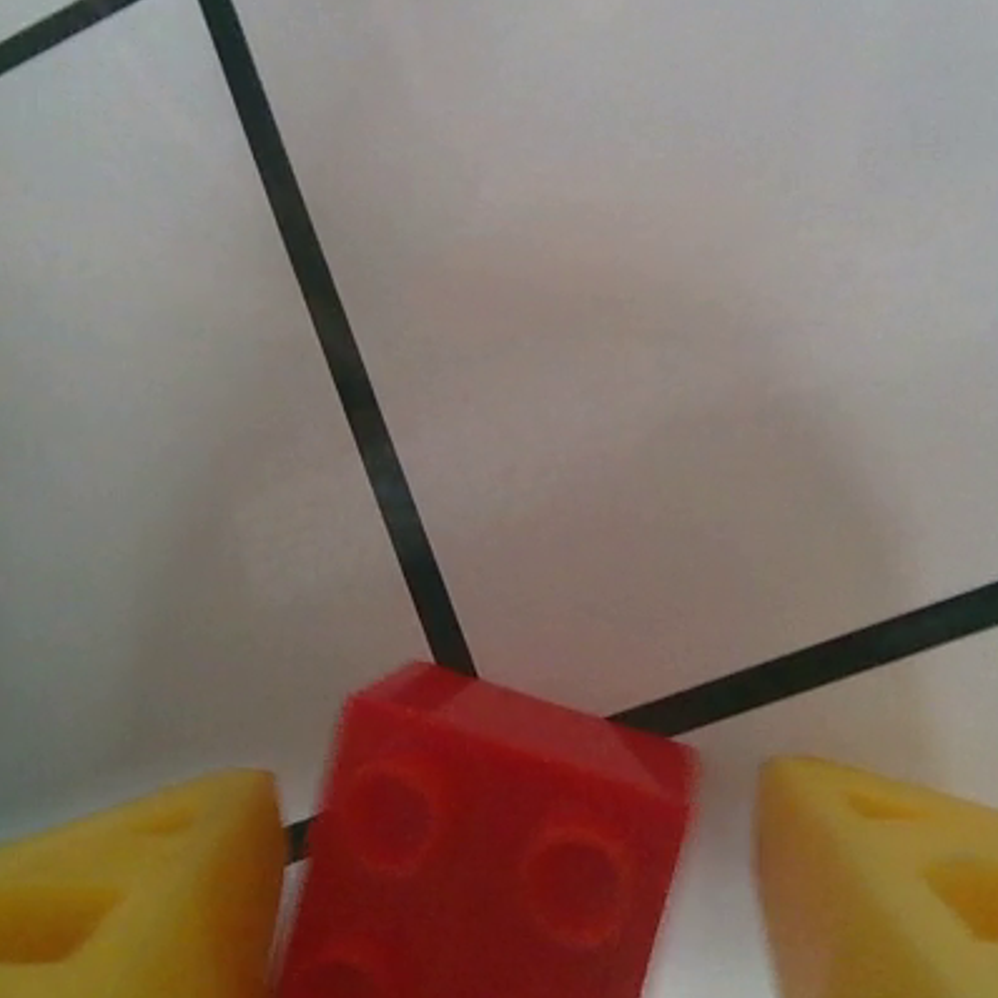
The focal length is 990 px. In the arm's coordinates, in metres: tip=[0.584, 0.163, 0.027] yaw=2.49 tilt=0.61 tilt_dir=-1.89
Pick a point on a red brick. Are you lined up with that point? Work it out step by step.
Red brick: at (482, 878)
Going straight down, the gripper lands at: (515, 817)
Error right in the picture ≈ 0.001 m
Error up in the picture ≈ -0.002 m
Picture right, in the arm's axes = (cos(yaw), sin(yaw)) = (cos(2.49), sin(2.49)) = (-0.795, 0.606)
Picture up, in the arm's axes = (-sin(yaw), cos(yaw)) = (-0.606, -0.795)
Move = error right × picture right + error up × picture up = 0.001 × (-0.795, 0.606) + (-0.002) × (-0.606, -0.795) = (0.000, 0.002) m
Goal = tip + move = (0.584, 0.163) + (0.000, 0.002) = (0.584, 0.165) m
Distance to move = √(0.000² + 0.002²) = 0.002 m
Lined up (within 0.02 m)? 0.002 < 0.02, so yes
